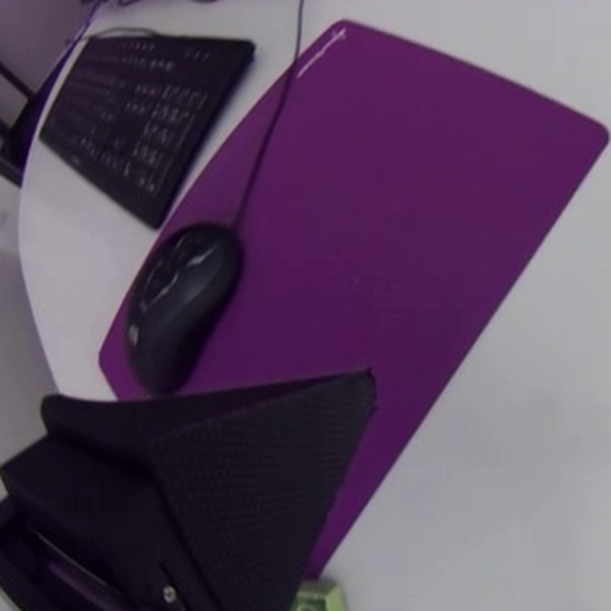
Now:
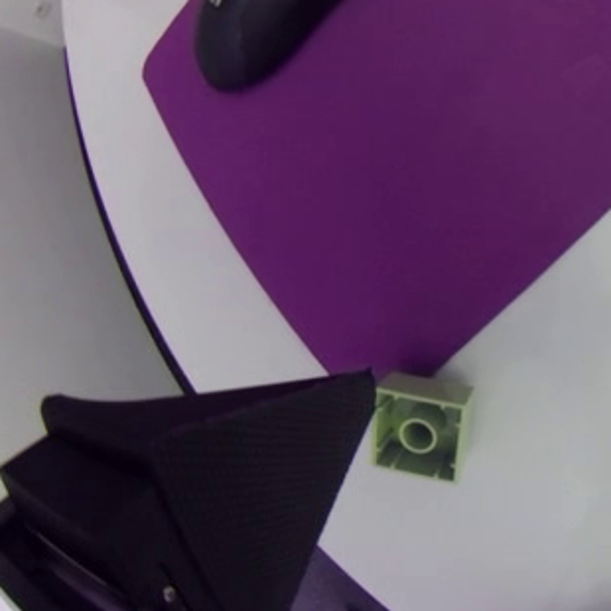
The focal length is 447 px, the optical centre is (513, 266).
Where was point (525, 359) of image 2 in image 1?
[367, 562]
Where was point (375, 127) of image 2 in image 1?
hidden
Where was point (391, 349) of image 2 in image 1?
hidden
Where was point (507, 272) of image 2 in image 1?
[341, 511]
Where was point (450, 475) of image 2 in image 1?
out of view
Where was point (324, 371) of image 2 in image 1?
hidden
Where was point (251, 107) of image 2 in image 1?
hidden
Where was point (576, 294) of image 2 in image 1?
[386, 520]
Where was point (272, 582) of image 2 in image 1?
on the gripper
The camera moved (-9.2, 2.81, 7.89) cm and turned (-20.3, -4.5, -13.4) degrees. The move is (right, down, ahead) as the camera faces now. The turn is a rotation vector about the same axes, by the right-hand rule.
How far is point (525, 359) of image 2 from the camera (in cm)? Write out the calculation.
In image 1: (367, 562)
Lens distortion: too large to triangulate
Depth ~ 16.1 cm
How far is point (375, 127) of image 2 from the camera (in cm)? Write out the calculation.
In image 1: hidden, so can't triangulate
Depth ~ 16.2 cm
